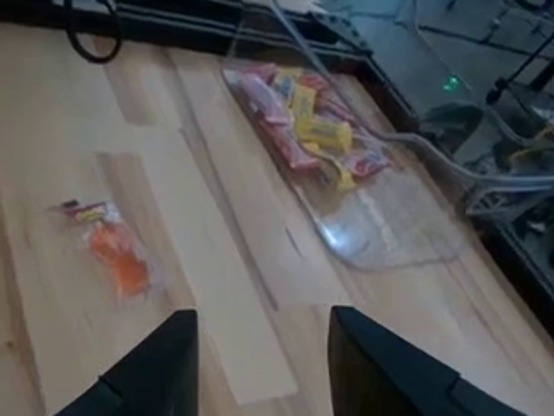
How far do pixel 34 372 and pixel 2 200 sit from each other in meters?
0.101

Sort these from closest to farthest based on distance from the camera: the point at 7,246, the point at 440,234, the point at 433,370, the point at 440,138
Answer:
the point at 433,370 < the point at 7,246 < the point at 440,234 < the point at 440,138

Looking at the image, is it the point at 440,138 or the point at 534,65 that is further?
the point at 534,65

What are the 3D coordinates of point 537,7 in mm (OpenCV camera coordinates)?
(1597, -1242, 3765)

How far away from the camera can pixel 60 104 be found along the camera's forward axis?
1.159 feet

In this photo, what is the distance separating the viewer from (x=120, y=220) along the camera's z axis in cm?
31.3

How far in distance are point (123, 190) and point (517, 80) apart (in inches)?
136.51

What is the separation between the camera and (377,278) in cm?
39.6

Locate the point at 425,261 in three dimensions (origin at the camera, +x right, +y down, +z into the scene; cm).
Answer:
(11.0, 4.1, 43.9)

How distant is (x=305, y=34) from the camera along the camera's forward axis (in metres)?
0.586

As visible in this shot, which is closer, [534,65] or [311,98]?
[311,98]

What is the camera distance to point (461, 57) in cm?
352.6

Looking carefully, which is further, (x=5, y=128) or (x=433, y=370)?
(x=5, y=128)

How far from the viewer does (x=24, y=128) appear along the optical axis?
32.3 centimetres

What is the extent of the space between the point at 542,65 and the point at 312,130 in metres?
3.379

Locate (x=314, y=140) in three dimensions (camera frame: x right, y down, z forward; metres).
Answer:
(0.028, -0.053, 0.452)

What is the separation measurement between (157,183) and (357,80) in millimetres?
315

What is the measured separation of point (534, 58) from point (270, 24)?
135.65 inches

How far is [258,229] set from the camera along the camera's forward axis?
0.368 metres

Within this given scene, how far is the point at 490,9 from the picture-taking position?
4.045 meters

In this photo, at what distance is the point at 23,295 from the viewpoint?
9.88 inches

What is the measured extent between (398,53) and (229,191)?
1.034 feet

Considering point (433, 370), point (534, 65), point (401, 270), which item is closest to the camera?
point (433, 370)
